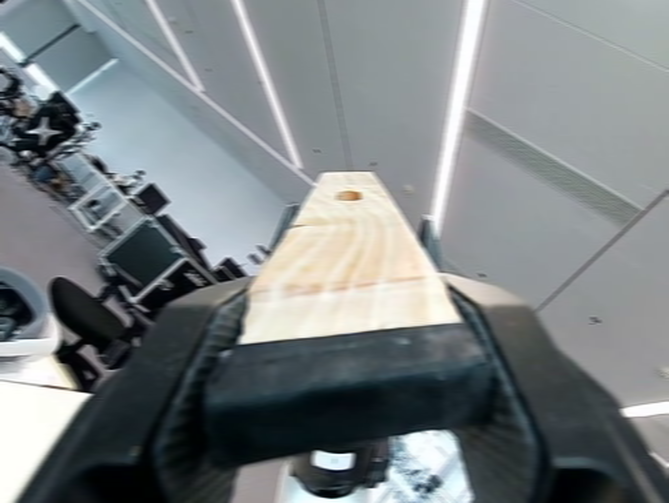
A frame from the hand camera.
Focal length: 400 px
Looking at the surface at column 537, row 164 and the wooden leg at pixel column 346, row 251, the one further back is the surface at column 537, row 164.
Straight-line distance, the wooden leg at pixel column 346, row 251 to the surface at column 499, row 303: 3.5 cm.
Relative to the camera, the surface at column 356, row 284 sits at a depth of 8.0 cm.
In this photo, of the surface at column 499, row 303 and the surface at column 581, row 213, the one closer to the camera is the surface at column 499, row 303.
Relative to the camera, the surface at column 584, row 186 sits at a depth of 221.0 cm.
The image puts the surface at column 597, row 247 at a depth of 242.2 cm.
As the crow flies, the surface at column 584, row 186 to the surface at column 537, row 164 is 27.7 cm.
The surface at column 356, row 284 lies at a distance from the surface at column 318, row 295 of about 0.9 cm.
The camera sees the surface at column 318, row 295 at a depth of 7.6 cm.
